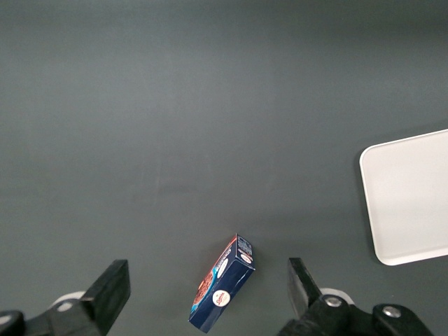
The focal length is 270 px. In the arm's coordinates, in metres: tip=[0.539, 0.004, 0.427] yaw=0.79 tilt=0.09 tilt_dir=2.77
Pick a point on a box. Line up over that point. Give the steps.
Box: at (223, 294)
Where the gripper would land: (225, 179)
Error right in the picture ≈ -0.004 m
Error up in the picture ≈ -0.190 m
Picture right, in the arm's axes = (cos(yaw), sin(yaw)) = (cos(0.79), sin(0.79)) = (0.704, 0.710)
Picture up, in the arm's axes = (-sin(yaw), cos(yaw)) = (-0.710, 0.704)
Move = error right · picture right + error up · picture up = -0.004 · (0.704, 0.710) + (-0.190) · (-0.710, 0.704) = (0.132, -0.137) m
Goal = tip + move = (0.539, 0.004) + (0.132, -0.137) = (0.671, -0.133) m
Distance to move = √(0.132² + (-0.137)²) = 0.190 m
Lined up to begin with (within 0.02 m)? 0.190 ≥ 0.02, so no
